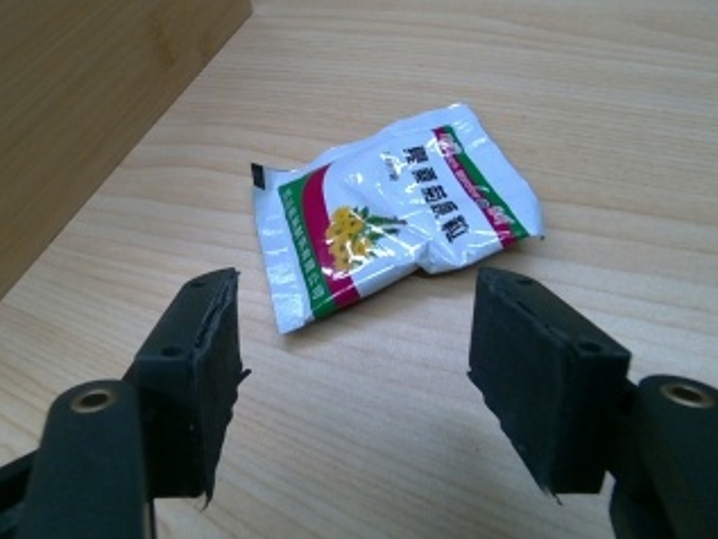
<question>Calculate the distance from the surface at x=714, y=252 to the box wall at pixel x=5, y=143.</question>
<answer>Roughly 213 mm</answer>
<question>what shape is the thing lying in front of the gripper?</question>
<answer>roughly rectangular and flat</answer>
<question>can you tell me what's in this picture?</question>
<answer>a shiny white packet with green and magenta bands, yellow flowers and dark chinese characters lies on a light wood-grain surface, with two black gripper jaws in front of it and a wooden side at the upper left.</answer>
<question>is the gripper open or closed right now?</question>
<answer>it's open, with a wide gap between its two jaws.</answer>
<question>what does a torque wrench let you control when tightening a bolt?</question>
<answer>how much torque is applied</answer>
